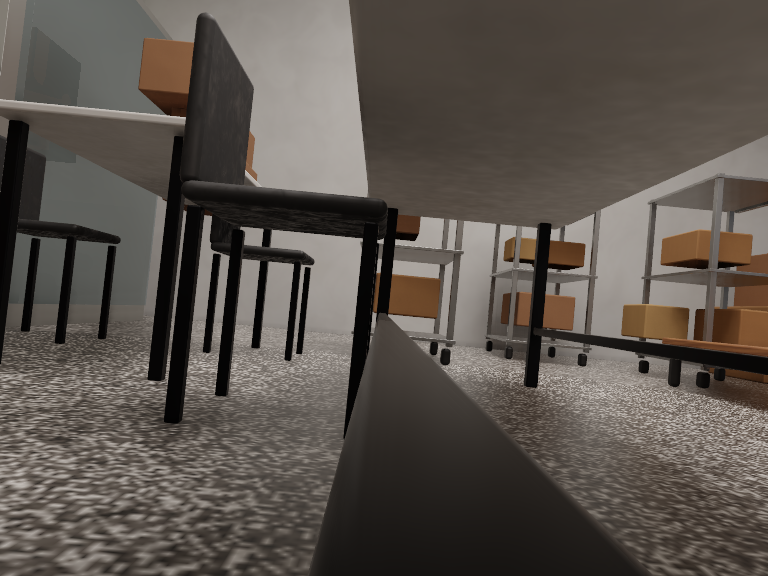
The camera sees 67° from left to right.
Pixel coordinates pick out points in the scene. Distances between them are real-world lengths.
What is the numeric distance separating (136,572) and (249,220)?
97.2cm

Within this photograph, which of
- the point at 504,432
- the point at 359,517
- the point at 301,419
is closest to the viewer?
the point at 359,517

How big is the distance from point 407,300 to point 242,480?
2326mm

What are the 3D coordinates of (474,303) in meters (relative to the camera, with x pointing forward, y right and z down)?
(5.270, 0.818, 0.140)

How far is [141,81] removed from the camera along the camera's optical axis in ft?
10.66

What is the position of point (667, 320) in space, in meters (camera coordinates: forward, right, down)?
(3.693, 1.795, 0.206)

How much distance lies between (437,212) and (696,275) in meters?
1.94

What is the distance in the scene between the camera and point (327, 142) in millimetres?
5313

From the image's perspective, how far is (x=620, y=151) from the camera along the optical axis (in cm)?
138.8

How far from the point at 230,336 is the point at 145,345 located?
130.0cm

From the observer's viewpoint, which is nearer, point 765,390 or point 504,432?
point 504,432

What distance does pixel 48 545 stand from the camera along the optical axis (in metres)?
0.58

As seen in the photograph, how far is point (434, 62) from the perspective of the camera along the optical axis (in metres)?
0.99

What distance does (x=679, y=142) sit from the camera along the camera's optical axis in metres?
1.28

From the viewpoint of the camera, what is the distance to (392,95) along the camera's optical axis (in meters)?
1.17

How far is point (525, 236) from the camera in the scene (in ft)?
17.37

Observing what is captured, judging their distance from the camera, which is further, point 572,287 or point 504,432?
point 572,287

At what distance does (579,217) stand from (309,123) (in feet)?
11.77

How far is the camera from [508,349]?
4.06 m

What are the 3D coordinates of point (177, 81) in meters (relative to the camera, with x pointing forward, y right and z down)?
(3.251, -1.151, -1.151)

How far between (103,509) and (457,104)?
93.6 centimetres

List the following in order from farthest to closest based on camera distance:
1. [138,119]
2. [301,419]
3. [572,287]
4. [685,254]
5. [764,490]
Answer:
[572,287] > [685,254] > [138,119] > [301,419] > [764,490]
